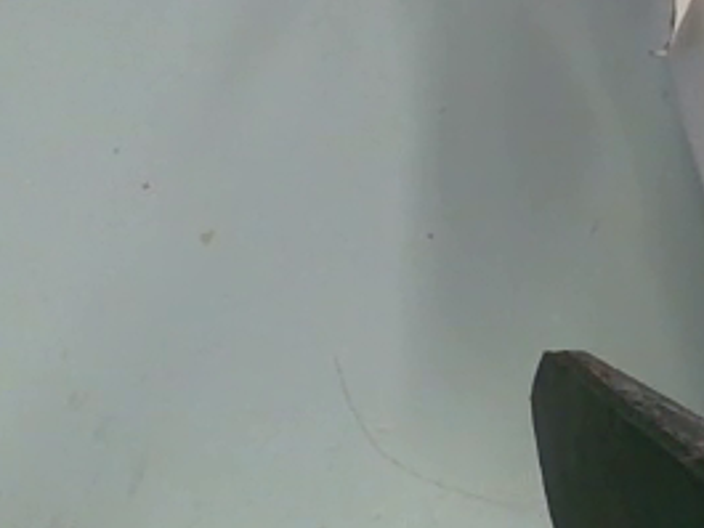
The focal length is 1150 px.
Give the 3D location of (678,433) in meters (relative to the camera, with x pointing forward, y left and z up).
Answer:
(0.114, -0.031, -0.016)

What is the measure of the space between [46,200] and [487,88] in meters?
0.170

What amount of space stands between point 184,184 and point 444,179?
0.308 feet

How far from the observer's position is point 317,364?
0.382m

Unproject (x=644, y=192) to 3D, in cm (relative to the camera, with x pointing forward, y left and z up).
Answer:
(42.8, -10.4, 2.6)

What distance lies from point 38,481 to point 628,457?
0.268 metres

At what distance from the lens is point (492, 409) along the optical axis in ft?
1.259

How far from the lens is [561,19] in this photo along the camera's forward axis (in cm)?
45.8

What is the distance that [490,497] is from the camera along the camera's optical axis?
37.0 centimetres

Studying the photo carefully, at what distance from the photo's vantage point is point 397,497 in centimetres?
36.6

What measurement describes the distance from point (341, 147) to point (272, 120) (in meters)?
0.027

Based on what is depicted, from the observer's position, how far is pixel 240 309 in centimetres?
38.6

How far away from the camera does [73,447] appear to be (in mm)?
358

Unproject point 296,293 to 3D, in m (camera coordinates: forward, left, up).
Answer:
(0.392, 0.020, -0.010)

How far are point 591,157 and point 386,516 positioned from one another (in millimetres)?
156

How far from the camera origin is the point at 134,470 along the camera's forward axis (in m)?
0.358

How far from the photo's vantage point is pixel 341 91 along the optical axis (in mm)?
431
